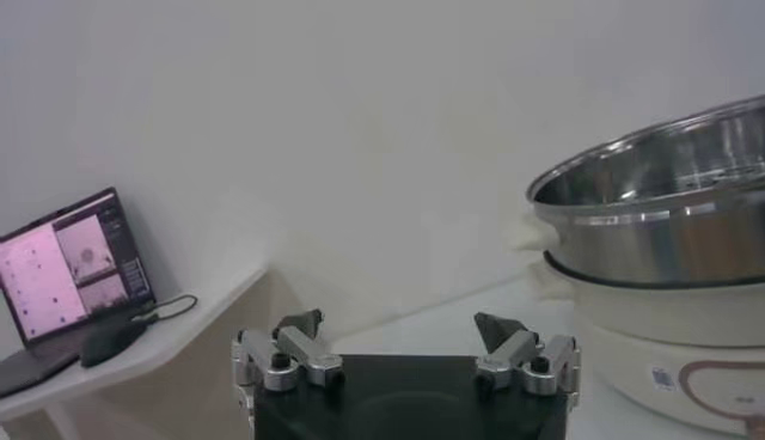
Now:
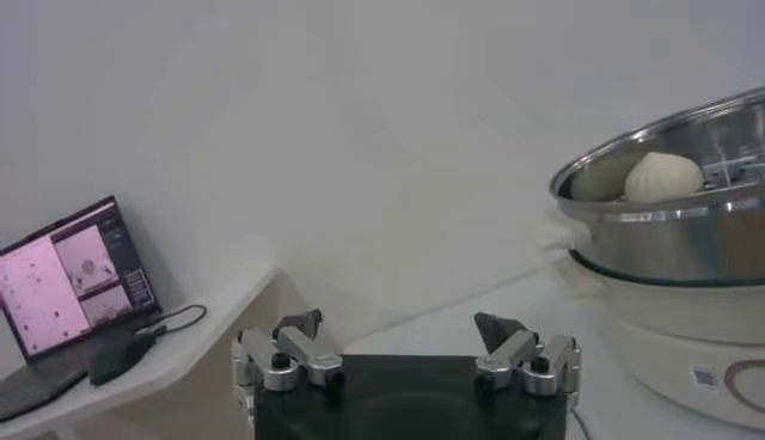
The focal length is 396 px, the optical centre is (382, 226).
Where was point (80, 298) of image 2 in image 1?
[78, 285]
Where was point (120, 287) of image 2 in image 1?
[117, 276]
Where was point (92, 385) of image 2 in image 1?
[83, 367]
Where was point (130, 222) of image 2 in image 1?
[130, 214]
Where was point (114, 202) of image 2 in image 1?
[114, 193]
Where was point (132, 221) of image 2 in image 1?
[131, 213]
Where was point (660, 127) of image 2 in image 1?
[637, 138]
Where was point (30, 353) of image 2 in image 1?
[28, 337]
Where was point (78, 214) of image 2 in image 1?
[79, 204]
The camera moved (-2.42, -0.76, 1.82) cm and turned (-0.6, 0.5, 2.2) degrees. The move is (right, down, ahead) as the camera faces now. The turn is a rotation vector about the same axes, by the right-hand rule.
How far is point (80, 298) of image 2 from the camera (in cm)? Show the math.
In image 1: (78, 285)
Lens distortion: small
With the camera's turn undone = (78, 285) rotated by (0.6, -0.5, -2.2) degrees = (75, 293)
Disparity in x = 75 - 80 = -5 px, too small to triangulate
Depth by eye ~ 85.1 cm
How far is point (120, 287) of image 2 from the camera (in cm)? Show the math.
In image 1: (117, 276)
Lens distortion: small
With the camera's turn undone = (117, 276) rotated by (0.6, -0.5, -2.2) degrees = (114, 282)
Disparity in x = 114 - 120 = -6 px, too small to triangulate
Depth by eye ~ 82.7 cm
